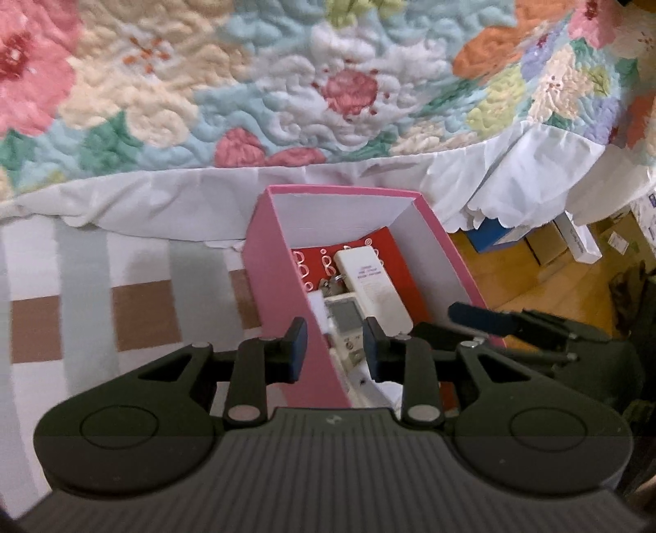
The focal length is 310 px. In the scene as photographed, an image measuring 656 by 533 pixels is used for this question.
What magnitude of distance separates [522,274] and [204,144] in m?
0.67

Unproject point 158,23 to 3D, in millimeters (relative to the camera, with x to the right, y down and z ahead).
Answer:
(-120, -160, 142)

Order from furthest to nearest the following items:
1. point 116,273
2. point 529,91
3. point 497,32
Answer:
point 529,91, point 116,273, point 497,32

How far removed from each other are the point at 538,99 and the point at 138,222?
0.62m

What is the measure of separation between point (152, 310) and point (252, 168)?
0.17 meters

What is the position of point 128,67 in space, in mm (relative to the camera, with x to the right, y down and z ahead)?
(-158, -145, 167)

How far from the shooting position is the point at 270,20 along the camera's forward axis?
157mm

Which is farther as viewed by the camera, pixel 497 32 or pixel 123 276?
pixel 123 276

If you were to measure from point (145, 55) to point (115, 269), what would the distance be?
0.704ft

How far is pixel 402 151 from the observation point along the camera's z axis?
31.2 centimetres

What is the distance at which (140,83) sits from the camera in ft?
0.59

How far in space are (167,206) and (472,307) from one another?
289 millimetres

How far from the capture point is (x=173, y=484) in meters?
0.04

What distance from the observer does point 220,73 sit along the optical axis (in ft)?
0.64

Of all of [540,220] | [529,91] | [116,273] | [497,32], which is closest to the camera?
[497,32]

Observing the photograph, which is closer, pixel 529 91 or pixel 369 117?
pixel 369 117

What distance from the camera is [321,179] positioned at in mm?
309

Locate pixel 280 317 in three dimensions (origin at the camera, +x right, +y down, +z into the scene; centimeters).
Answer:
(-4.4, 5.7, 26.1)

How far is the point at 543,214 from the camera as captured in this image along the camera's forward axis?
46.4 cm

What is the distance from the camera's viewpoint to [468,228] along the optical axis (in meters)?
0.54

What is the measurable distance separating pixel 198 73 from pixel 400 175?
25.2 cm

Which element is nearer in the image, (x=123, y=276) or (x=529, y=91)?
(x=123, y=276)

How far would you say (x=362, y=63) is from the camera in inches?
7.38
